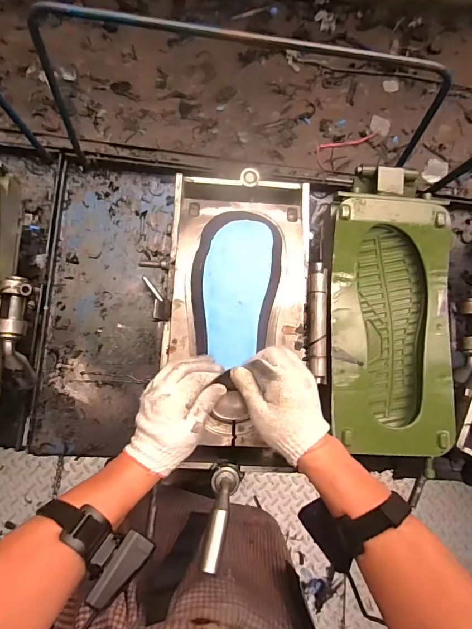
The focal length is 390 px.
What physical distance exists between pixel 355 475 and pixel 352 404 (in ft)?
0.421

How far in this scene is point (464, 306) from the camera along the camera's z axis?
1.802ft

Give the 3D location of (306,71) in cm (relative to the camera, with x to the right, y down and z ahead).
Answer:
(16.6, -57.2, 90.9)

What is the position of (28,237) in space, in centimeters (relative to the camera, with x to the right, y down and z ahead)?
(-36.2, -13.5, 67.2)

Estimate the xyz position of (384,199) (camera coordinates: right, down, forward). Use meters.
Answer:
(0.214, -0.165, 0.555)

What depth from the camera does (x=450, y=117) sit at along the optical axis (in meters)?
0.912

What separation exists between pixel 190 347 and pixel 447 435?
36.4 centimetres

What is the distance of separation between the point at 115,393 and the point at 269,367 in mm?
335

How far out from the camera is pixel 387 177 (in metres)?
0.562

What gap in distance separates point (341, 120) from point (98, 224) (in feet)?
1.938

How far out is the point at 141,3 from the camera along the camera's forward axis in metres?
0.925

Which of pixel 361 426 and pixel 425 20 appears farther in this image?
pixel 425 20

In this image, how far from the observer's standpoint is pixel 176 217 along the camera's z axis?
21.38 inches

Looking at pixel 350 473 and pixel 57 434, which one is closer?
pixel 350 473

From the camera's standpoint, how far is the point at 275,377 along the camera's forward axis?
0.423m

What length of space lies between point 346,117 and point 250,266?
23.20 inches

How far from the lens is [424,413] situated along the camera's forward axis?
52.0cm

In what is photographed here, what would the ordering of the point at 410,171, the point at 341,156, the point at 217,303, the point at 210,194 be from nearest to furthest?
the point at 217,303
the point at 410,171
the point at 210,194
the point at 341,156

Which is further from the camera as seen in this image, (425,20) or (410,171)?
(425,20)

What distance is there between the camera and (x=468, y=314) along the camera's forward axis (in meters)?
0.547

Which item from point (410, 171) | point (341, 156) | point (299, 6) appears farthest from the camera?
point (299, 6)

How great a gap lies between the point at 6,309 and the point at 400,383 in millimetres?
547

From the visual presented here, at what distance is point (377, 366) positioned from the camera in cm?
56.0
